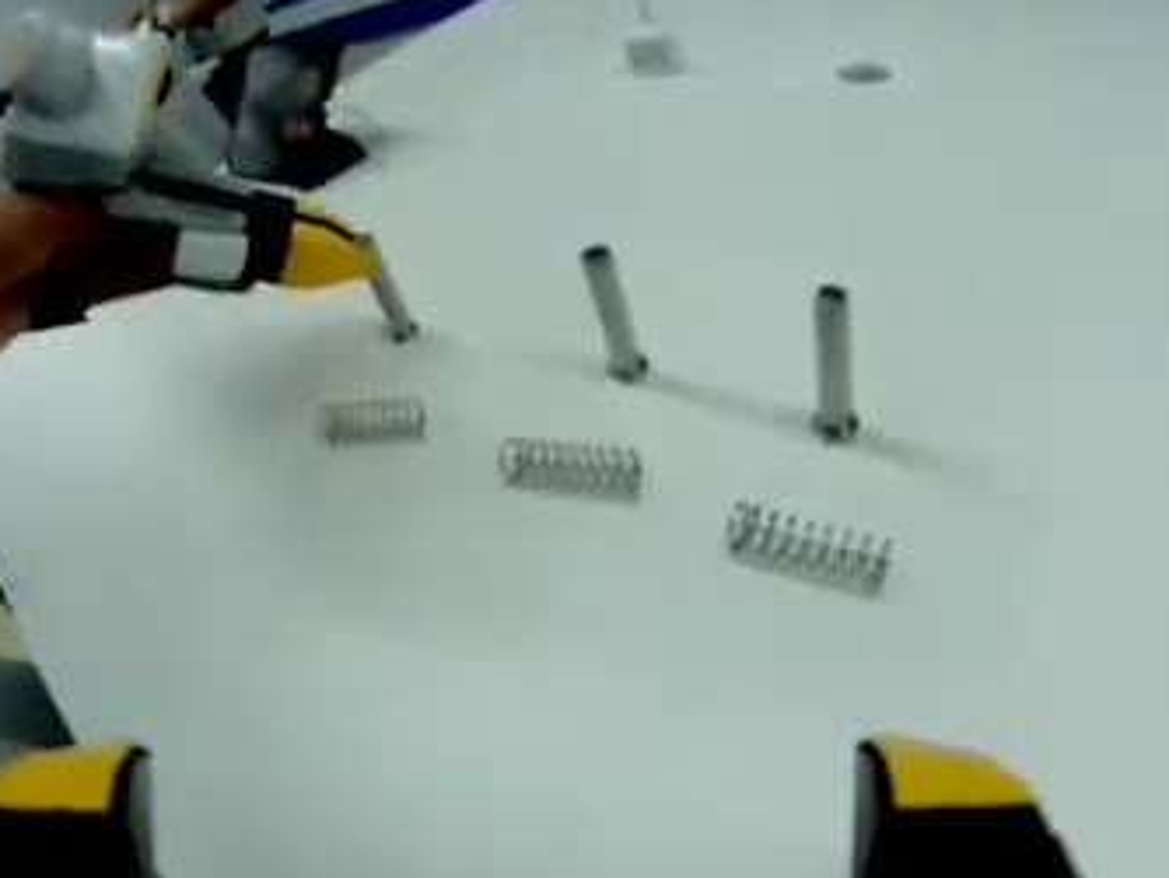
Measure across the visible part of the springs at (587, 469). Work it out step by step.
True span: about 5.4 cm
Opposite edges: (501, 460), (640, 476)
Apparent span = sqrt((640 - 501)^2 + (476 - 460)^2) = 140 px
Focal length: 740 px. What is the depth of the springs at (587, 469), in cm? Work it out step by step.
Distance = focal length * true span / apparent span = 740 * 5.4 / 140 = 28.5 cm
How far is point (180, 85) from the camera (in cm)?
136.2
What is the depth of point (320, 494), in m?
0.309
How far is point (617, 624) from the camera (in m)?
0.218
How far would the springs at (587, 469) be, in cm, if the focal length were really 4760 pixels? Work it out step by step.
Distance = focal length * true span / apparent span = 4760 * 5.4 / 140 = 183.6 cm
